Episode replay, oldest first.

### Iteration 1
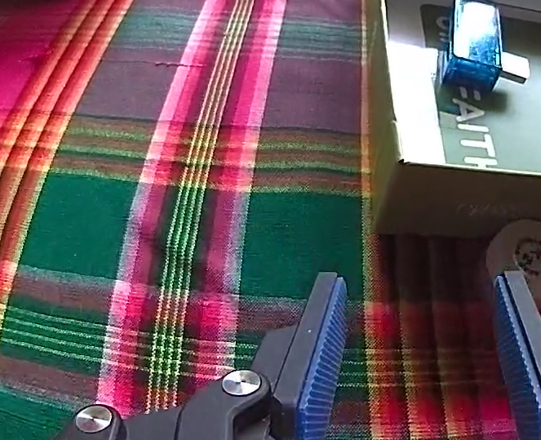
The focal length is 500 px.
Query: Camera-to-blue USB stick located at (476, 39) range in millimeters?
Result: 185 mm

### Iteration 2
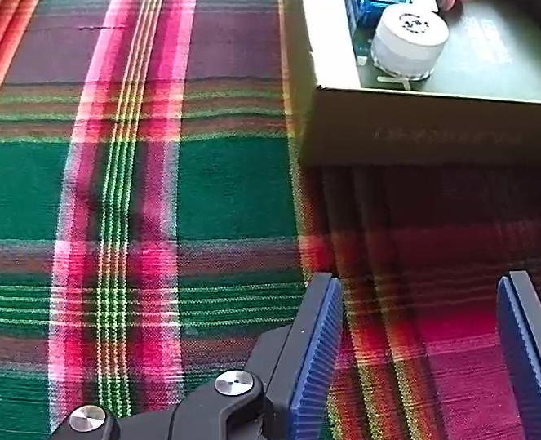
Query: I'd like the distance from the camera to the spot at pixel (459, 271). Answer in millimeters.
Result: 150 mm

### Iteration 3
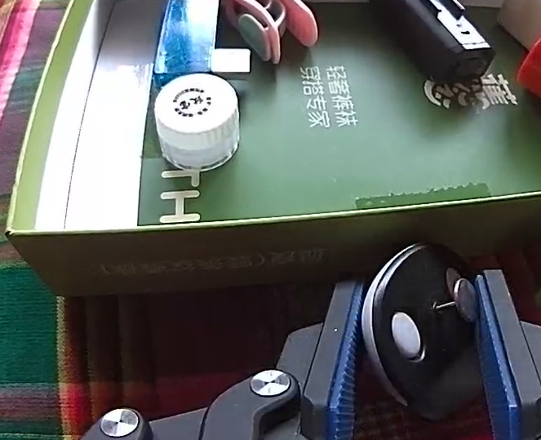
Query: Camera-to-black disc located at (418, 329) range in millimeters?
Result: 109 mm
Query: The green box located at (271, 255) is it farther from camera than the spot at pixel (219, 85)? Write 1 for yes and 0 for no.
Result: 0
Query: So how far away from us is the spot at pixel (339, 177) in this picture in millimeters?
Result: 164 mm
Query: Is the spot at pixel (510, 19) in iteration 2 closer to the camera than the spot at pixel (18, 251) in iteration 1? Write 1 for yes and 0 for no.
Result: 0
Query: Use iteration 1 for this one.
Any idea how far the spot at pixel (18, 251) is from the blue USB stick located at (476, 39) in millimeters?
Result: 193 mm
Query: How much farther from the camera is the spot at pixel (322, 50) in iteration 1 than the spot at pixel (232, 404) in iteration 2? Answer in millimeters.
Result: 122 mm
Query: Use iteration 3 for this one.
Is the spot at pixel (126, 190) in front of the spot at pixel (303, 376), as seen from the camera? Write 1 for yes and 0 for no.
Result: 0
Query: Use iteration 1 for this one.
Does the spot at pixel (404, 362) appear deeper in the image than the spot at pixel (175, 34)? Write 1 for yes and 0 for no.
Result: 0
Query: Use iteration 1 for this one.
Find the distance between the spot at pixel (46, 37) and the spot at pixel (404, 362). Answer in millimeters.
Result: 203 mm
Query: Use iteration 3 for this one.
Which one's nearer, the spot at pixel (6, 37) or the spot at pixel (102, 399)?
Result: the spot at pixel (102, 399)
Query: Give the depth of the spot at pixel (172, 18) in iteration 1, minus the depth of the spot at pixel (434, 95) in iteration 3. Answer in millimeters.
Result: 31 mm
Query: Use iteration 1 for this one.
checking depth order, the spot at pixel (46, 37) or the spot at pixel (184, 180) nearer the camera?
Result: the spot at pixel (184, 180)
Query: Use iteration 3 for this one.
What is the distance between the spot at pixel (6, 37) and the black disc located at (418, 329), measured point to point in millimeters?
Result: 217 mm
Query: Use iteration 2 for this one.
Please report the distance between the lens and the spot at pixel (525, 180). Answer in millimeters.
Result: 169 mm
